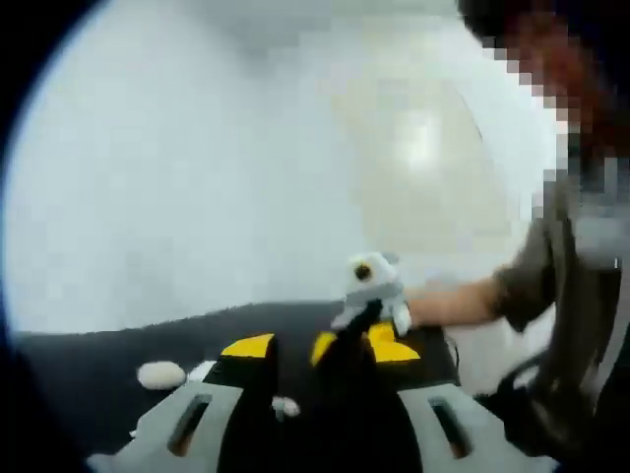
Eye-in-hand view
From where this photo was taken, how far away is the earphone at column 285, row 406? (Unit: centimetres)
13.5cm
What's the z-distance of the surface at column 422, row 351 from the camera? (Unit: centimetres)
22.5cm
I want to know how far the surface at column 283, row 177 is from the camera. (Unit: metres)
0.880m
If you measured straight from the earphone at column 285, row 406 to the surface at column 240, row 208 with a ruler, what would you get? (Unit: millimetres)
857mm
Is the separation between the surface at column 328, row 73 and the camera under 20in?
nope
